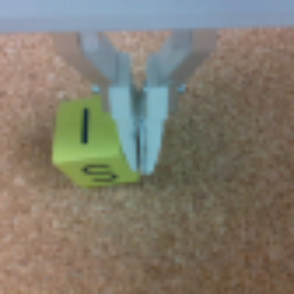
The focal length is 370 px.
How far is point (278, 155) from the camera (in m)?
0.206
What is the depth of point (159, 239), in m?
0.189
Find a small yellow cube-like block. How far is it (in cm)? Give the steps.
Location: (85, 148)
Edge pixels: (55, 150), (117, 138)
Size in pixels = √((117 − 55)² + (150 − 138)²) = 63 px
Physical size ≈ 2.8 cm
Distance = focal length × physical size ÷ size in pixels = 370 × 2.8 ÷ 63 = 16.4 cm
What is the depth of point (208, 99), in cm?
22.4
